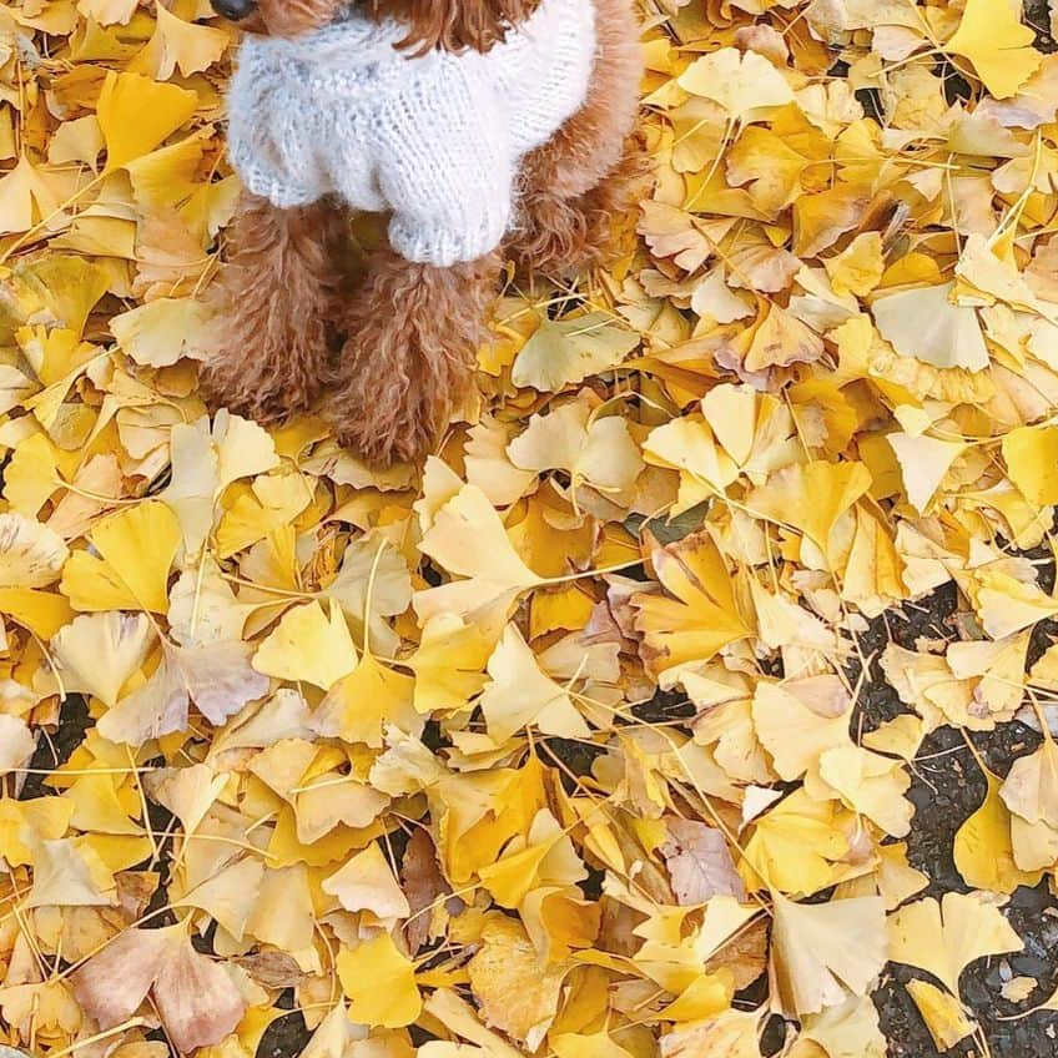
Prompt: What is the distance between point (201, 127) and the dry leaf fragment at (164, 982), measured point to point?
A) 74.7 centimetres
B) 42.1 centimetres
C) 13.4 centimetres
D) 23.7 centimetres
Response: B

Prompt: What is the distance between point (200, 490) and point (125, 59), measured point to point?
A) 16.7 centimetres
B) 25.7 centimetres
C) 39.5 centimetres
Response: B

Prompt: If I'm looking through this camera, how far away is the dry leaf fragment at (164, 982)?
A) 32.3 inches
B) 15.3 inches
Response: A

